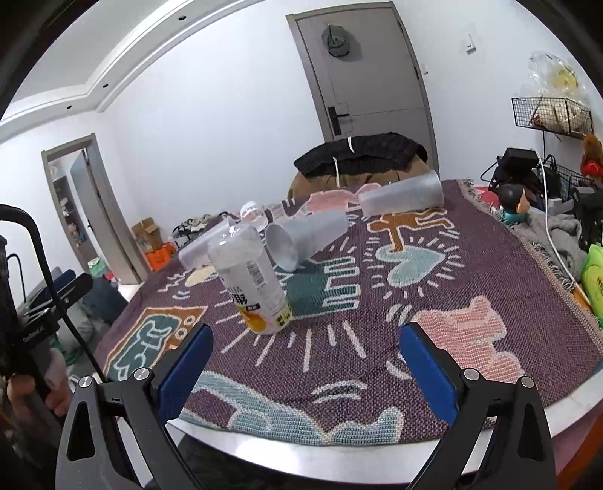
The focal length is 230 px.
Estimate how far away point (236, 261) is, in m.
0.23
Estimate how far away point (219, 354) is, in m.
0.26
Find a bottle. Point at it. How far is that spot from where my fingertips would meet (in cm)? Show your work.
Where the fingertips would meet: at (306, 322), depth ~ 12.9 cm
Bottle: at (237, 254), depth ~ 22.8 cm
Forward = object depth - fingertip depth = 22.8 - 12.9 = 9.9 cm
Right of the fingertips ~ -6.9 cm
Down from the fingertips ~ -4.1 cm
Straight-line distance = sqrt(forward**2 + right**2 + down**2) = sqrt(9.9**2 + (-6.9)**2 + (-4.1)**2) = 12.7 cm
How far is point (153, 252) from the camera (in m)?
2.36
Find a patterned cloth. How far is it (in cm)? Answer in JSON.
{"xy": [331, 378], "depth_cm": 20.3}
